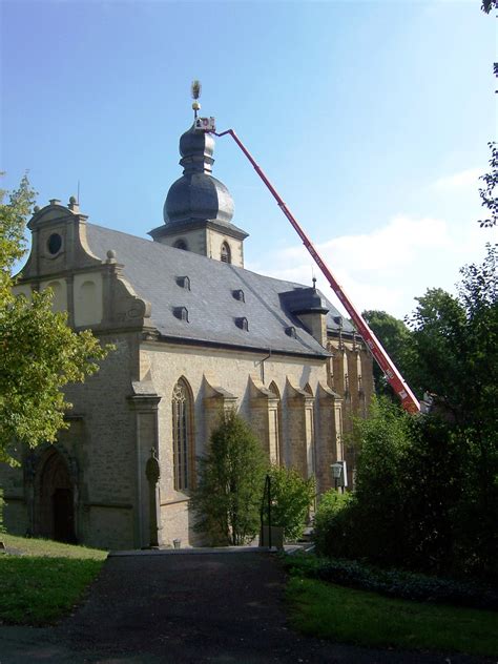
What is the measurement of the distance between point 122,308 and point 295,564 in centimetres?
1323

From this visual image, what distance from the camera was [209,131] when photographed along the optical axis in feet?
153

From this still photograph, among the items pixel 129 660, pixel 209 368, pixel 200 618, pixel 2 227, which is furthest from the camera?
pixel 209 368

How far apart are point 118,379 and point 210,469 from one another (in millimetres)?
4570

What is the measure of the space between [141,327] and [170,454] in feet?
16.0

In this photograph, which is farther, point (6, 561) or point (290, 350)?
point (290, 350)

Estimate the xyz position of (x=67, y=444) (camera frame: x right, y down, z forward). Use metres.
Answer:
(-6.64, 4.14, 24.98)

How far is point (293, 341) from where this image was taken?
34.8 metres

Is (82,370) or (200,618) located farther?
(82,370)

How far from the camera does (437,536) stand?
15438 millimetres

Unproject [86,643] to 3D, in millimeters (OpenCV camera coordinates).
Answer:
(-2190, 4202, 9203)

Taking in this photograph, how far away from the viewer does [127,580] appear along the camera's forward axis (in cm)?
1284

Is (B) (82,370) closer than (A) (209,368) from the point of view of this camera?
Yes

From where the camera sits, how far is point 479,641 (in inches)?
364

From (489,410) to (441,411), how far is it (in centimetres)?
241

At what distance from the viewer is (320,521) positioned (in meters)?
20.5

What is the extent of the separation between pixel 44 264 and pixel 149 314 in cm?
542

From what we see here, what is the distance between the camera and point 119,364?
24188 millimetres

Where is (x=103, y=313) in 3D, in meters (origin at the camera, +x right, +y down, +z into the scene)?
(-5.28, -0.67, 24.77)

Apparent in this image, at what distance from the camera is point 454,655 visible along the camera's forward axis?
28.8 ft

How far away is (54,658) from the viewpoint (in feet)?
28.1

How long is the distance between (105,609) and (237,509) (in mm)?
13011

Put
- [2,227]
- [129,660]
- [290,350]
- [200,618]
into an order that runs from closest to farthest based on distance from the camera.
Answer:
[129,660] → [200,618] → [2,227] → [290,350]
